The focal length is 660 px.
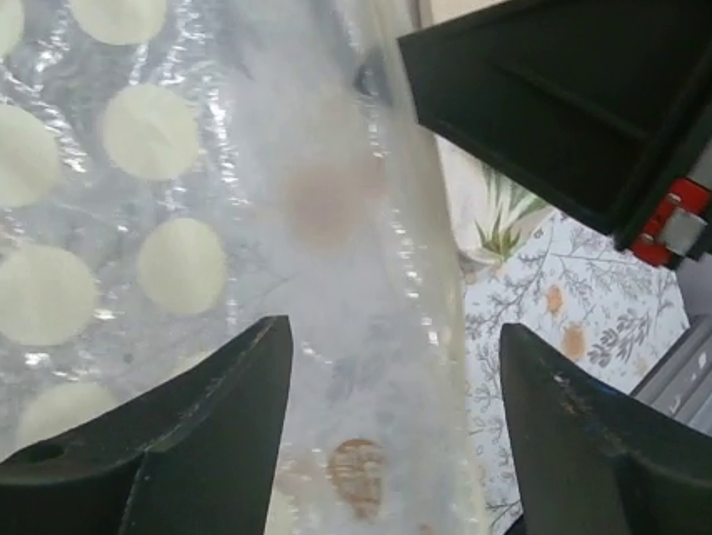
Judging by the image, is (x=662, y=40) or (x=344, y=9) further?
(x=344, y=9)

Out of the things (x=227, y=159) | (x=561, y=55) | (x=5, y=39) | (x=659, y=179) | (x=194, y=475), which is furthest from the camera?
(x=227, y=159)

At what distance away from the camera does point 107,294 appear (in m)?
0.278

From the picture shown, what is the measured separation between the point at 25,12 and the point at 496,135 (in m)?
0.211

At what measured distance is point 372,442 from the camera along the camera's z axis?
0.355m

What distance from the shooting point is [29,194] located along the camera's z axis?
0.264 m

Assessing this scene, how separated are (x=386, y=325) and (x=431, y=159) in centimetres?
10.9

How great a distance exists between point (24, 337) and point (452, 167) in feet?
0.857

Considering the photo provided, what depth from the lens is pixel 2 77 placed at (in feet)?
0.861

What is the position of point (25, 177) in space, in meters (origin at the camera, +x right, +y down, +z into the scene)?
(-0.129, -0.035, 0.263)

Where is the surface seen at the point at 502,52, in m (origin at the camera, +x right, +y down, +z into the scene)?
(0.037, -0.054, 0.161)

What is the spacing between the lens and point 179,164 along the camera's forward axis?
11.97 inches

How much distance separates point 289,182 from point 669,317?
1.368 feet

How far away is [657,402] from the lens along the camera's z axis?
0.554 meters

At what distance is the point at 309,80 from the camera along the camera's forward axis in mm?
356

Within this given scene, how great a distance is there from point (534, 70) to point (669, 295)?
19.91 inches

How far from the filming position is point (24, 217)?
0.261m

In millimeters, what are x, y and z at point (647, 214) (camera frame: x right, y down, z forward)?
(64, -12, 138)

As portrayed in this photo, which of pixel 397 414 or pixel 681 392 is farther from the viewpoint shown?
pixel 681 392

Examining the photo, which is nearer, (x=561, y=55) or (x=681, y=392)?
(x=561, y=55)

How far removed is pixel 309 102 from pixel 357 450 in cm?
18.8

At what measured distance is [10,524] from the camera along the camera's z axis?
0.049 meters

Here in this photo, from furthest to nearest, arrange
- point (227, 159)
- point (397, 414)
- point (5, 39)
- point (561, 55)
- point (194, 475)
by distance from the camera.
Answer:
1. point (397, 414)
2. point (227, 159)
3. point (5, 39)
4. point (561, 55)
5. point (194, 475)
